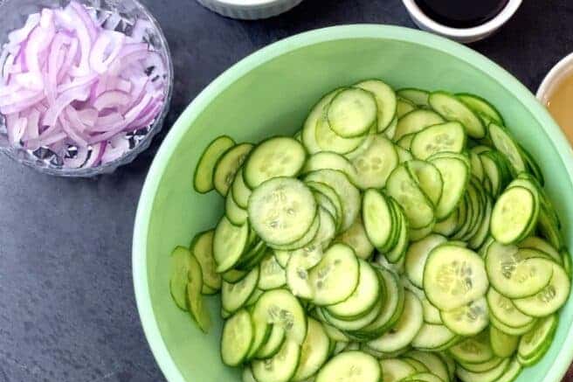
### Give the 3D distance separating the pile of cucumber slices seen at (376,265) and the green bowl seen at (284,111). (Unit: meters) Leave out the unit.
0.10

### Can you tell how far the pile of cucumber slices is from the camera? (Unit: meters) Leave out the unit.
0.67

